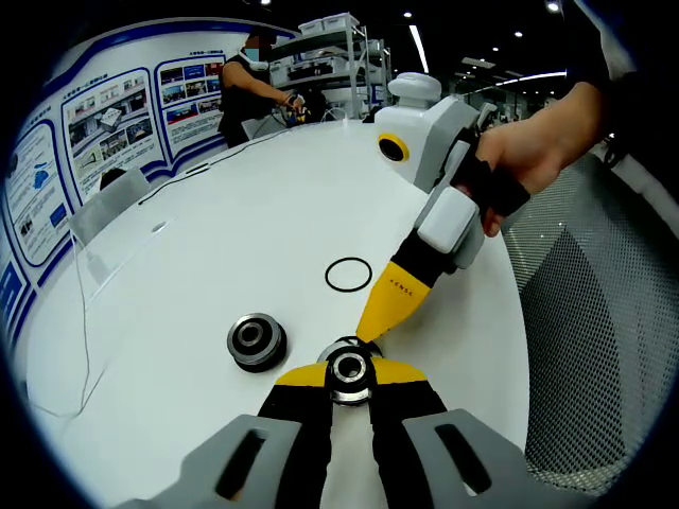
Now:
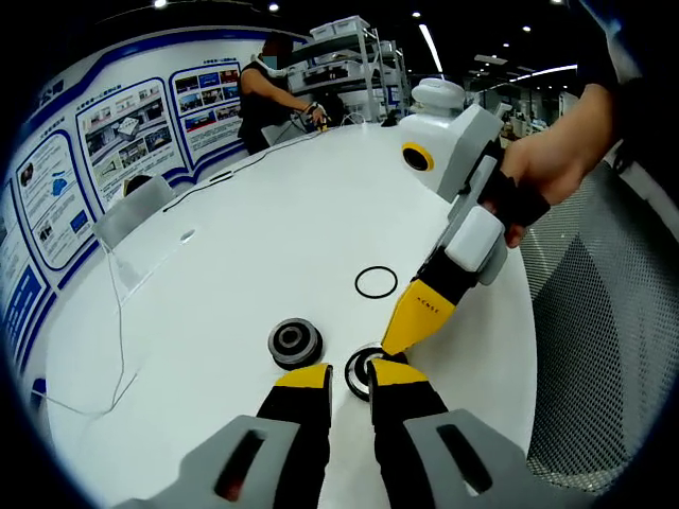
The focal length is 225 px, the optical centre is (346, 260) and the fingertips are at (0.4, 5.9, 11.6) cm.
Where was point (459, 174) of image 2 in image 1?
[435, 162]
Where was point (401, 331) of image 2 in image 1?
[374, 318]
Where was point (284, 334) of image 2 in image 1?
[244, 331]
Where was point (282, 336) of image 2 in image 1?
[242, 334]
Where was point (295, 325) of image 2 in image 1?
[256, 321]
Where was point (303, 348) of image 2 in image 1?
[265, 346]
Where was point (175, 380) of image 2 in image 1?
[139, 380]
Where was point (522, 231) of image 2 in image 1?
[502, 221]
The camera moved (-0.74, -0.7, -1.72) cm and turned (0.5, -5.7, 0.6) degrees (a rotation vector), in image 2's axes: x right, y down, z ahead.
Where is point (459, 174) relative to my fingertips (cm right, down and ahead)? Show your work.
Same point in image 1: (435, 162)
Lens distortion: too large to triangulate
Estimated depth ≈ 13.6 cm
Right of the camera ≈ 8.0 cm
Down from the camera ≈ -6.1 cm
From the fingertips = (right, down, depth) - fingertips = (8.0, -6.1, 13.6) - (0.4, 5.9, 11.6) = (7.6, -12.0, 2.0) cm
If I closed now, would that point be between the fingertips? no
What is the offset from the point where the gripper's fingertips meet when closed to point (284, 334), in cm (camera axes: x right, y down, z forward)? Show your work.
Same point in image 1: (244, 331)
Lens distortion: too large to triangulate
Estimated depth ≈ 16.9 cm
Right of the camera ≈ -5.0 cm
Down from the camera ≈ 6.0 cm
From the fingertips = (right, down, depth) - fingertips = (-5.0, 6.0, 16.9) - (0.4, 5.9, 11.6) = (-5.4, 0.1, 5.3) cm
If I closed now, would that point be between the fingertips? no
